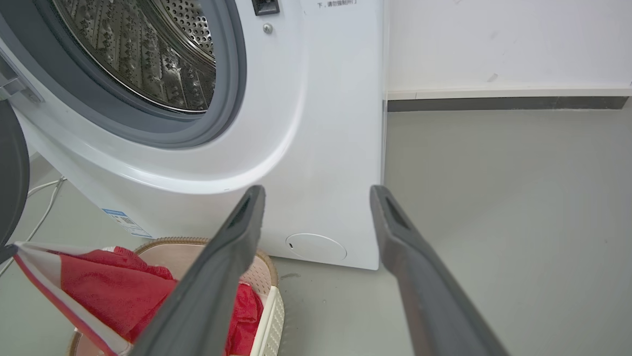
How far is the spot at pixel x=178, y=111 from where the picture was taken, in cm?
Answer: 44.8
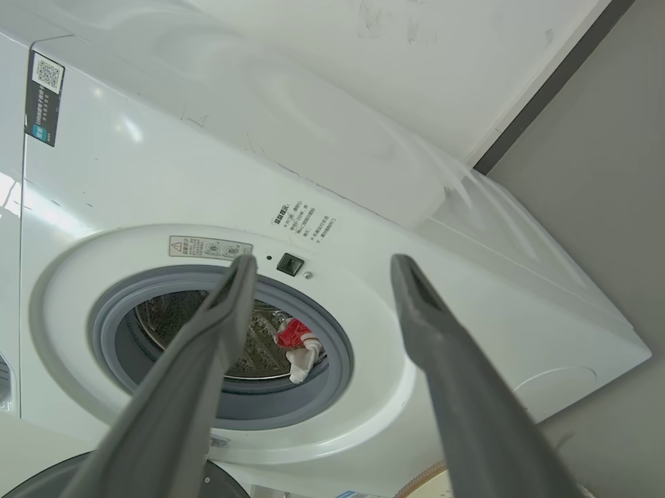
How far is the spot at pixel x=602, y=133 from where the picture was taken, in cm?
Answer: 64.3
